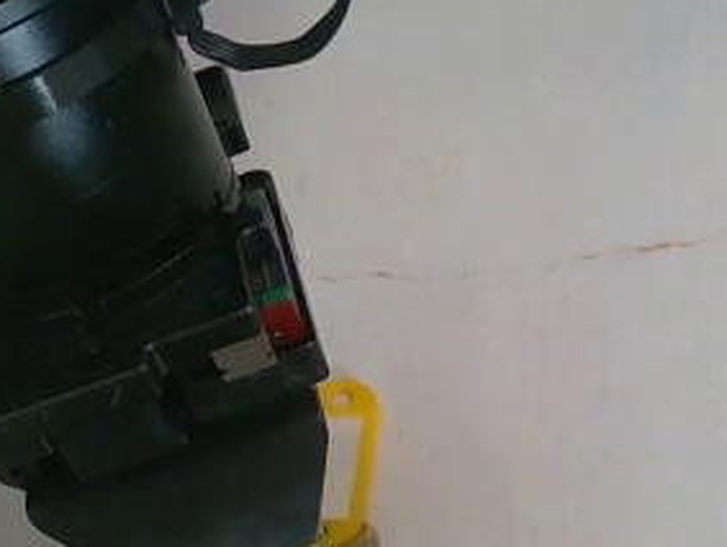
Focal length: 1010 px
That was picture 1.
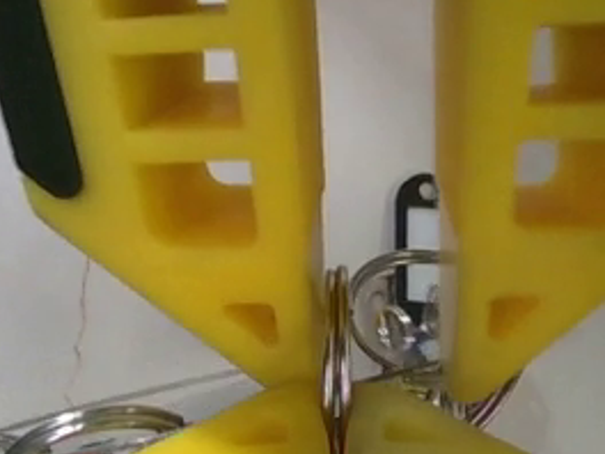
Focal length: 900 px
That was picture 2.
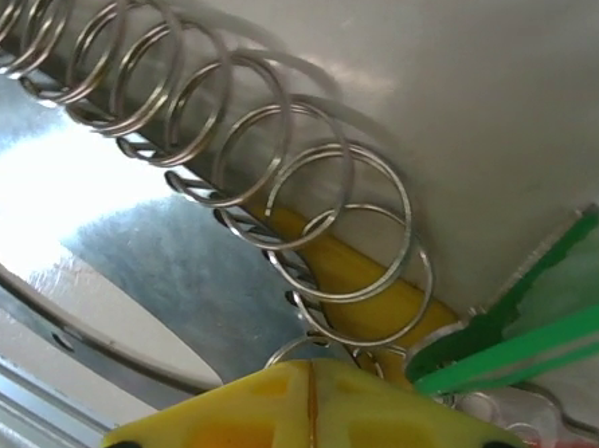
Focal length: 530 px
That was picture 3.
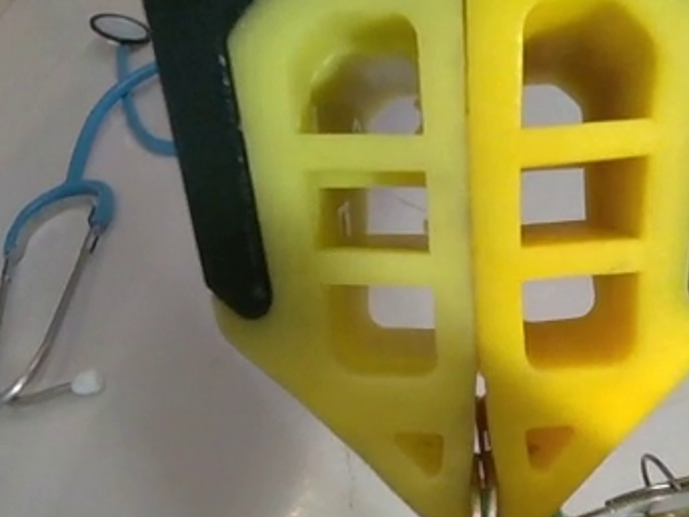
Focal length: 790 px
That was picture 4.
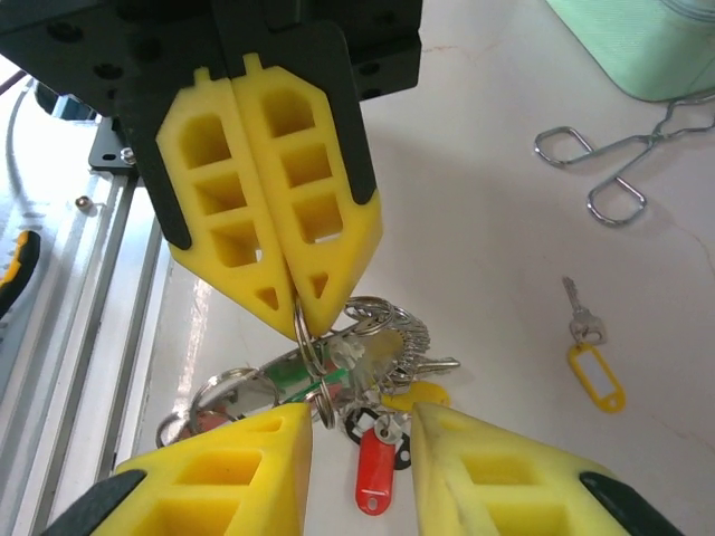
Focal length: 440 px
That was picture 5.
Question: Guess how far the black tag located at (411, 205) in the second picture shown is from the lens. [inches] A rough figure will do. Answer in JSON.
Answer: {"value_in": 11}

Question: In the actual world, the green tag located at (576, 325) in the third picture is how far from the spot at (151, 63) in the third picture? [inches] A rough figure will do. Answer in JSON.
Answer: {"value_in": 3}

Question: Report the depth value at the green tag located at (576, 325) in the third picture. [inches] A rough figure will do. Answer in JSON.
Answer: {"value_in": 3}

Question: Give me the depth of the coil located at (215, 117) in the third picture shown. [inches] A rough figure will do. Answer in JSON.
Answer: {"value_in": 3}

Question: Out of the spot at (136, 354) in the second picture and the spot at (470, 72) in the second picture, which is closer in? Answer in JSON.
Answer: {"value": "spot at (470, 72) in the second picture"}

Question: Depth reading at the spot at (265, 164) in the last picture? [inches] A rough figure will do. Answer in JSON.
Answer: {"value_in": 4}

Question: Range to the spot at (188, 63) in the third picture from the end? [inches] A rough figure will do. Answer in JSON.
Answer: {"value_in": 3}

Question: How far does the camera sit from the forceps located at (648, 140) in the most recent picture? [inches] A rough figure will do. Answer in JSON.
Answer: {"value_in": 15}

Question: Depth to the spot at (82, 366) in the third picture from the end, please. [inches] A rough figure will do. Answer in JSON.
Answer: {"value_in": 7}

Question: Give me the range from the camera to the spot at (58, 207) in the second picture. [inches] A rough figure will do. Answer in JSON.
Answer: {"value_in": 3}

